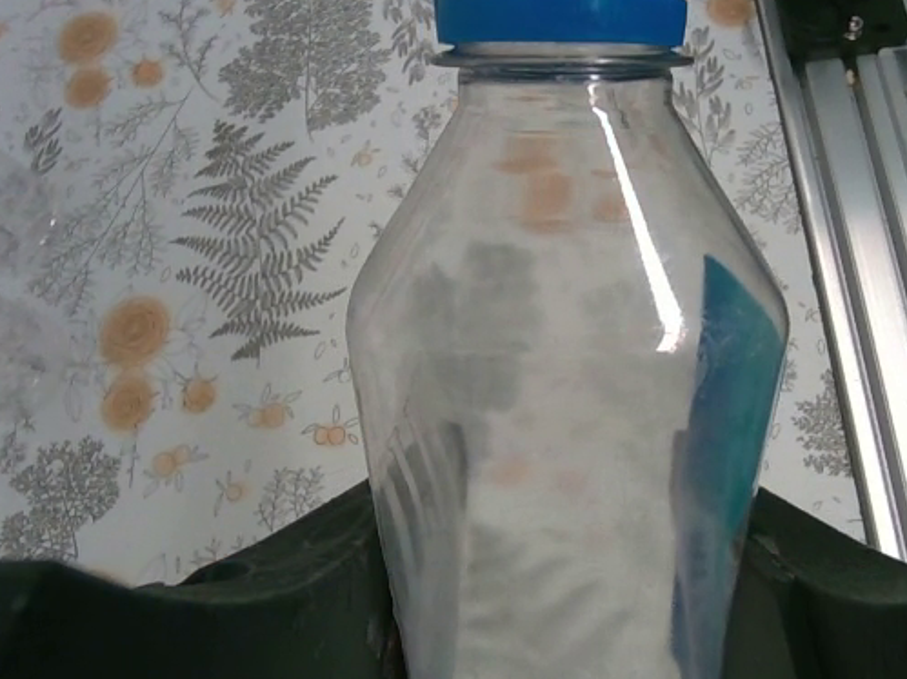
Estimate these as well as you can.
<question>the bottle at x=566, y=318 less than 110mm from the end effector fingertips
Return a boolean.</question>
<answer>true</answer>
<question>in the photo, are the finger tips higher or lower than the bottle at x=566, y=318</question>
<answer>lower</answer>
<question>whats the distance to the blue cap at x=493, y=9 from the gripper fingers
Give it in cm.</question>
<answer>9.4</answer>
